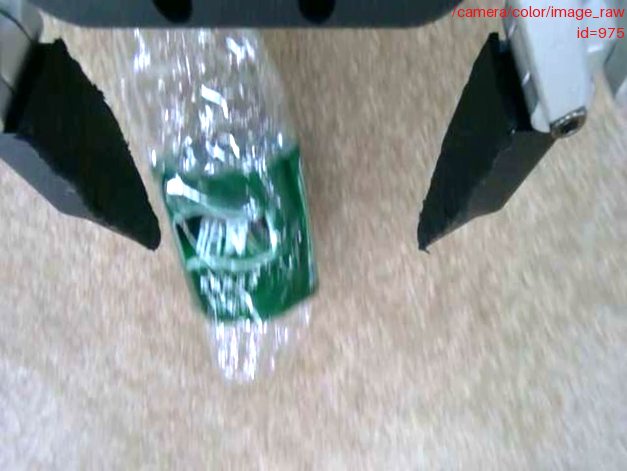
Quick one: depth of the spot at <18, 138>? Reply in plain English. The estimated depth of the spot at <18, 138> from the camera is 7.1 centimeters.
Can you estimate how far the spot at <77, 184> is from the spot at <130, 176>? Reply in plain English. The distance from the spot at <130, 176> to the spot at <77, 184> is 2.2 centimeters.
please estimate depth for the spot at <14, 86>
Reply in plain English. The distance from the camera to the spot at <14, 86> is 7.1 centimeters.
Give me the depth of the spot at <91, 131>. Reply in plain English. The camera is separated from the spot at <91, 131> by 9.0 centimeters.
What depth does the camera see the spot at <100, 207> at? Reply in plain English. The spot at <100, 207> is at a depth of 9.4 centimeters.
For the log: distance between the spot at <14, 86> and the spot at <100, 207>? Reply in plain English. The Euclidean distance from the spot at <14, 86> to the spot at <100, 207> measures 3.0 centimeters.
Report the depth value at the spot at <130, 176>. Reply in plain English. In camera coordinates, the spot at <130, 176> has a depth of 10.7 centimeters.
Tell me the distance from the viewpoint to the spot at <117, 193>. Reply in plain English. Along the camera's viewing axis, the spot at <117, 193> is 10.1 centimeters out.
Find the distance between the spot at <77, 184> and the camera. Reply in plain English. The distance between the camera and the spot at <77, 184> comes out to 8.5 centimeters.
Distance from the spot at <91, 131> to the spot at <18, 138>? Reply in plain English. A straight line from the spot at <18, 138> to the spot at <91, 131> would be 2.0 centimeters long.
